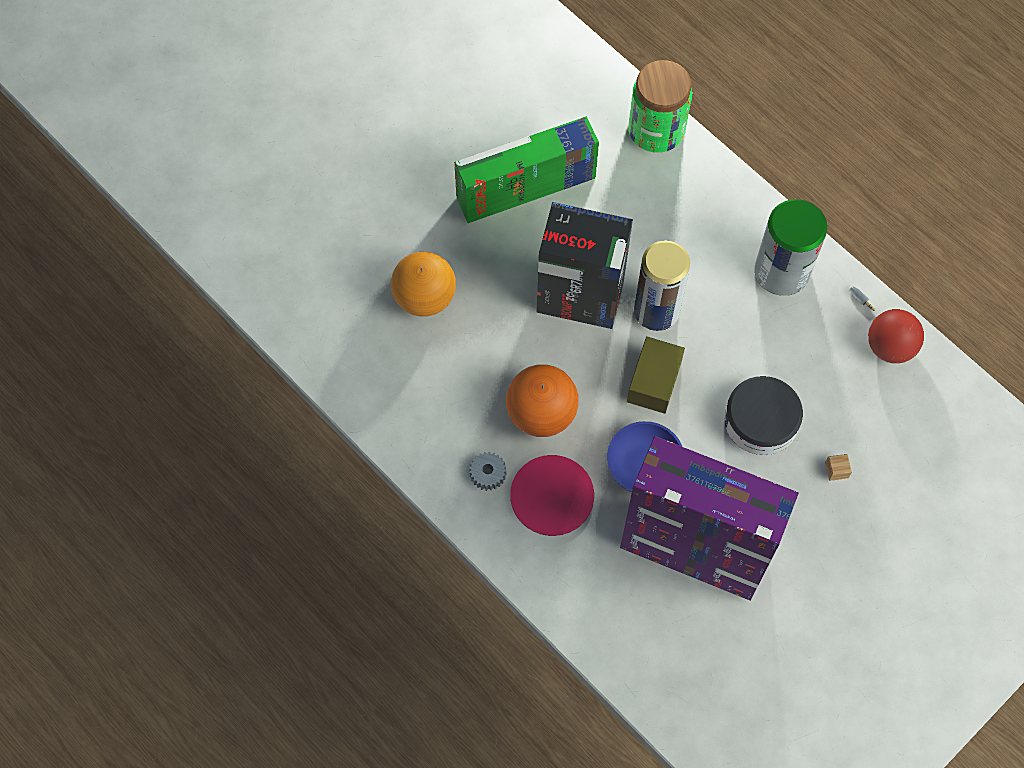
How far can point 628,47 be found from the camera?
2.954 meters

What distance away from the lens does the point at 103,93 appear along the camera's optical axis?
2084 mm

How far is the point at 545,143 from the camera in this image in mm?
1959

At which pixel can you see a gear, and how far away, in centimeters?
[487, 478], 188.2 centimeters

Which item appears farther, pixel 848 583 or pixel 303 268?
pixel 303 268

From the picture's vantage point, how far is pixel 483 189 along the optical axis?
1.955m

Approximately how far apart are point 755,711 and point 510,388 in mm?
438

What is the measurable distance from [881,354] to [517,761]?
91.8cm

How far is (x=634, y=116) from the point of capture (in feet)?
6.587

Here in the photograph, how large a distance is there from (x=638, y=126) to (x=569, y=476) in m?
0.435

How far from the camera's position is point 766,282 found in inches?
77.39

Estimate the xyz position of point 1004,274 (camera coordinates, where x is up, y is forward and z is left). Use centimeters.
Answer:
(18.0, 279.0, -81.1)

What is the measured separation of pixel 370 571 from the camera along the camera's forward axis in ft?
8.523

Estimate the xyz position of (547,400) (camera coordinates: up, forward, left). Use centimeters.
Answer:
(-1.8, 185.4, -3.9)

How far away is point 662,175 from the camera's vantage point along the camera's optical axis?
204.3 centimetres

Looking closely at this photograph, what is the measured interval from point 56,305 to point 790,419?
1.382 metres

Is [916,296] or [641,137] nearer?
[641,137]
